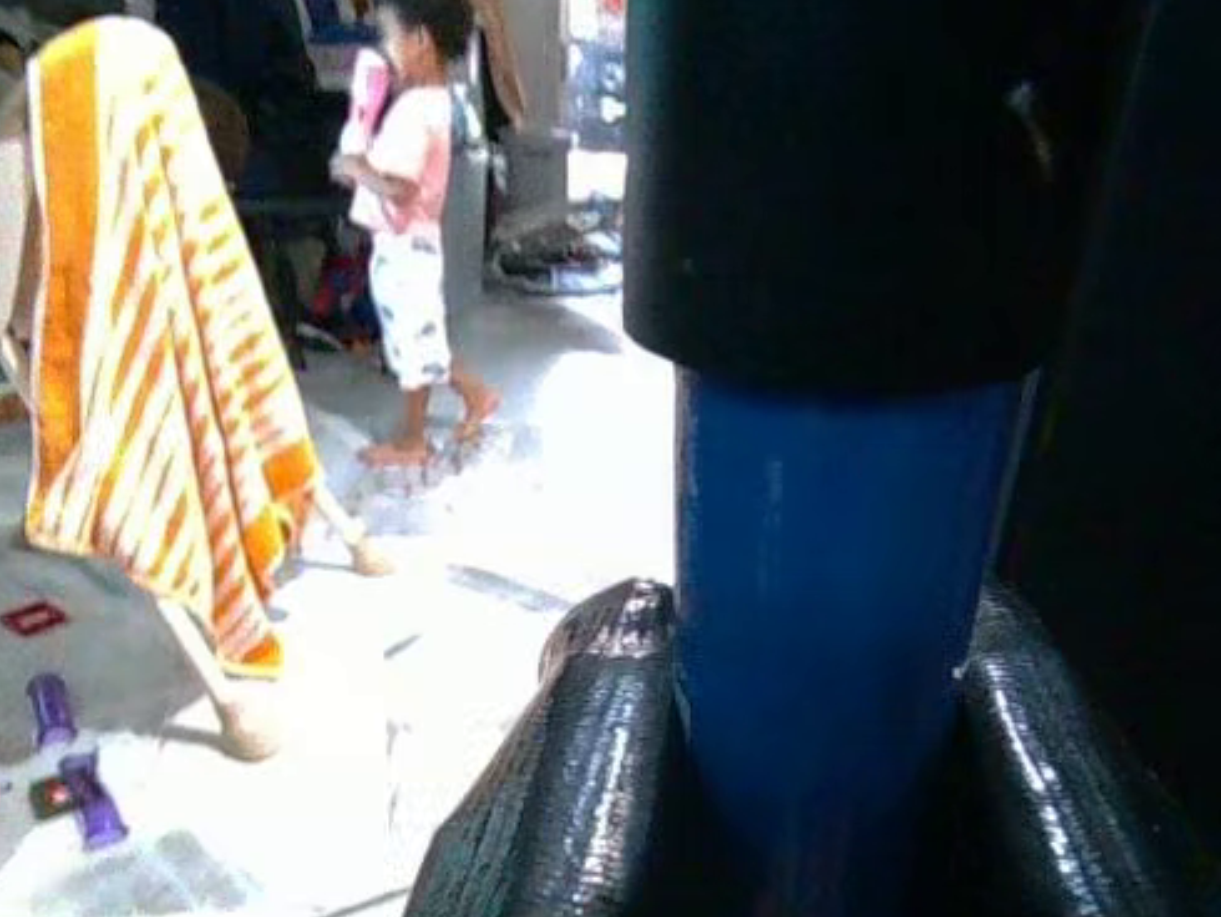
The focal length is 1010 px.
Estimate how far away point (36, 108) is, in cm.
105.9
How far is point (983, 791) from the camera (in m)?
0.06
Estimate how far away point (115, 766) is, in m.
1.25
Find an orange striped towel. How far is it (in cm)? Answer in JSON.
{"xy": [143, 407], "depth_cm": 121.0}
